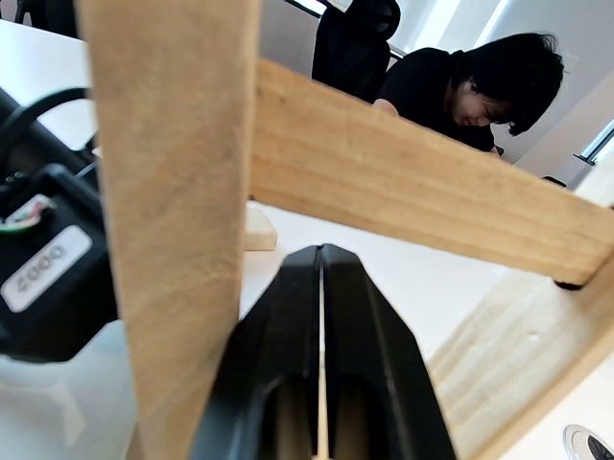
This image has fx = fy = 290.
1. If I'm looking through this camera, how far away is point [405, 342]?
6.2 centimetres
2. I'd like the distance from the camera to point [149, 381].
7.3 centimetres
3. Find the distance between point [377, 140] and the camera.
6.4 centimetres
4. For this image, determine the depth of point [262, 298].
7.1 centimetres
